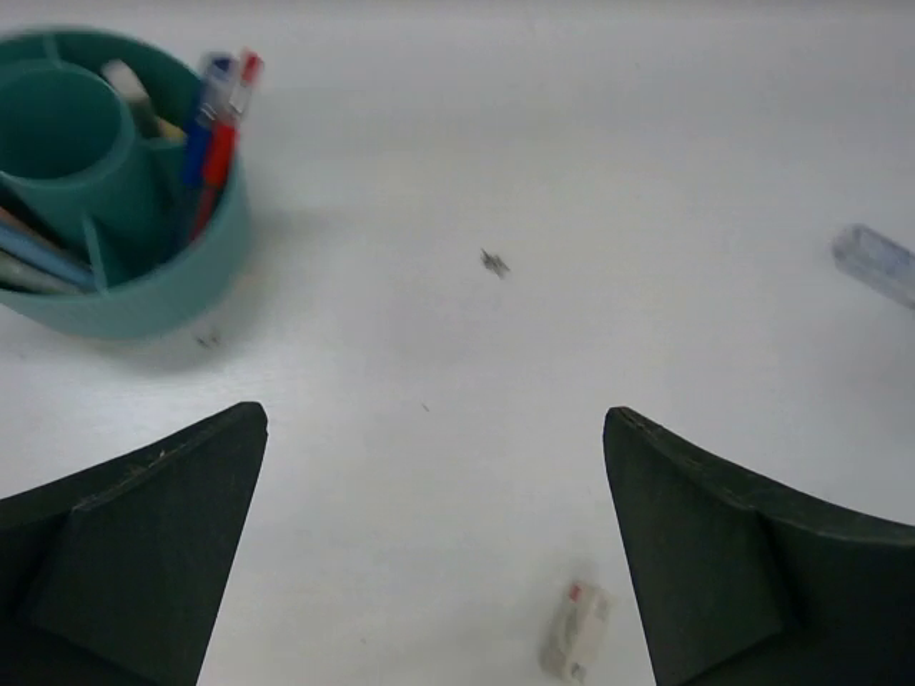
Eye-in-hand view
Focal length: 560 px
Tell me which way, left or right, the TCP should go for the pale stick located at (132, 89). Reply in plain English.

left

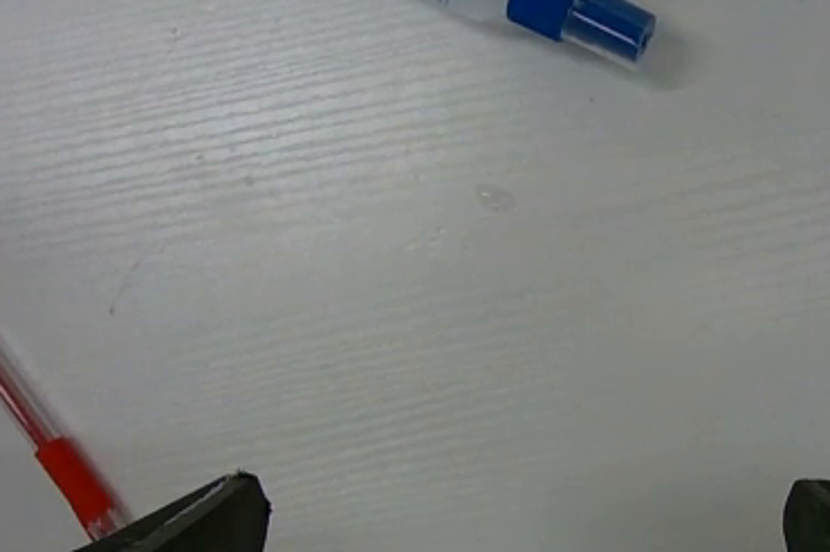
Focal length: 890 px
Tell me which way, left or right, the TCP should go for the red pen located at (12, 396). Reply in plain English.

left

